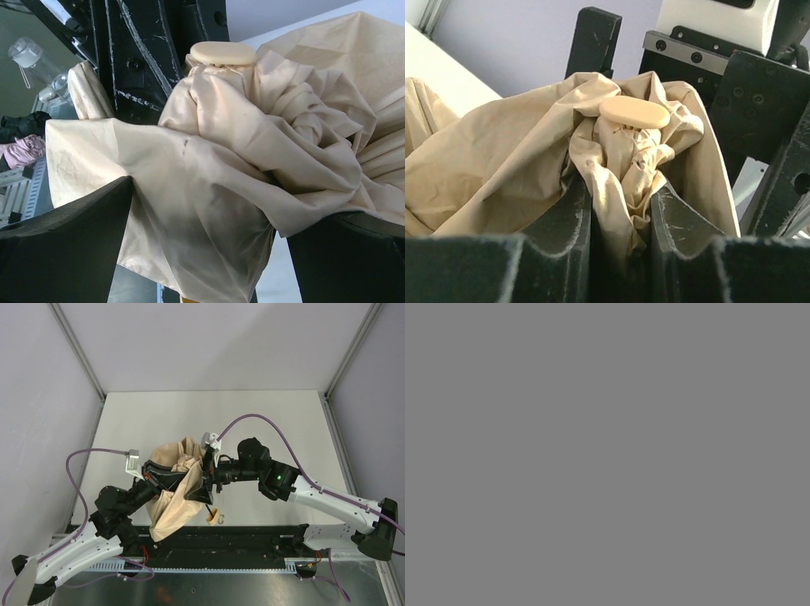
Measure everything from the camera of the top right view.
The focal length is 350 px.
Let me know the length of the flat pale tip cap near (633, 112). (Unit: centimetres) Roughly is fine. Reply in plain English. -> I'd guess 3 cm.
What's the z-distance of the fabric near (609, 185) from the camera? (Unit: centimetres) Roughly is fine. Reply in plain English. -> Approximately 11 cm.
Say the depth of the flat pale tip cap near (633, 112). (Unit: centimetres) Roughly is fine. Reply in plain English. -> Roughly 13 cm.
